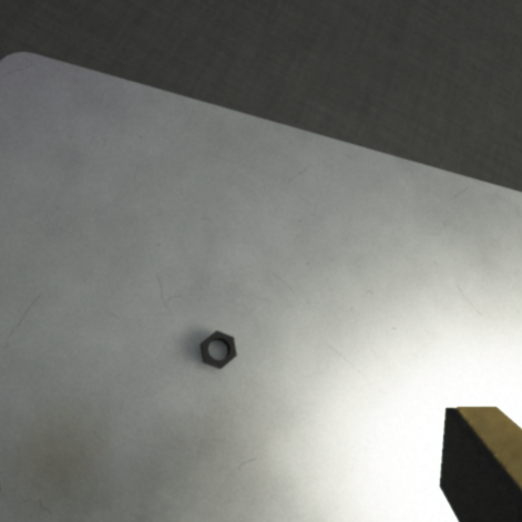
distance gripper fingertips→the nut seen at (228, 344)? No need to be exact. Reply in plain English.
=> The separation between the fingertips and the nut seen at (228, 344) measures 4 inches.
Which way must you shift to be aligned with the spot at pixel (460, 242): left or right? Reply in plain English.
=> To reach the spot at pixel (460, 242), the hand has to go right.
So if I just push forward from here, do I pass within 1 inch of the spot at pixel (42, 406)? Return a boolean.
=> False
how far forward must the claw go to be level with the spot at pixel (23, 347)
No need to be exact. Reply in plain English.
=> Along the gripper's pointing direction, the spot at pixel (23, 347) lies ahead of the fingertips by 3 inches.
